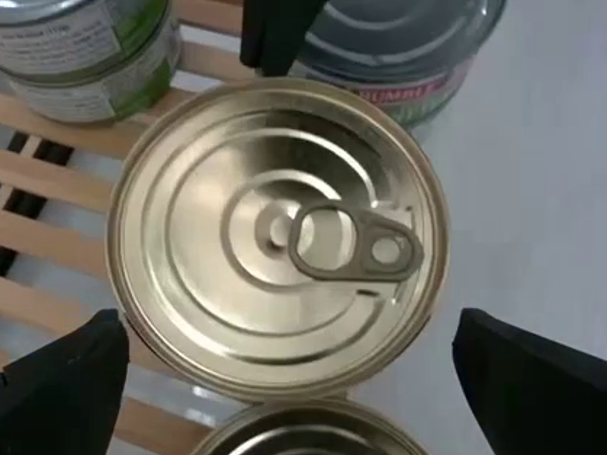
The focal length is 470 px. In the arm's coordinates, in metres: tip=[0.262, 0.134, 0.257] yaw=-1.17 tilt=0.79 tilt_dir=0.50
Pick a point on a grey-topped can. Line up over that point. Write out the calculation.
Grey-topped can: pixel (54, 32)
Going straight down, the gripper lands at: (290, 340)
Gap right in the picture ≈ -0.078 m
Gap up in the picture ≈ 0.109 m
Picture right, in the arm's axes = (cos(yaw), sin(yaw)) = (cos(-1.17), sin(-1.17)) = (0.390, -0.921)
Picture up, in the arm's axes = (-sin(yaw), cos(yaw)) = (0.921, 0.390)
Move = gap right × picture right + gap up × picture up = -0.078 × (0.390, -0.921) + 0.109 × (0.921, 0.390) = (0.070, 0.114) m
Goal = tip + move = (0.262, 0.134) + (0.070, 0.114) = (0.332, 0.248) m
Distance to move = √(0.070² + 0.114²) = 0.134 m
Lined up before moving (within 0.02 m)? 0.134 ≥ 0.02, so no
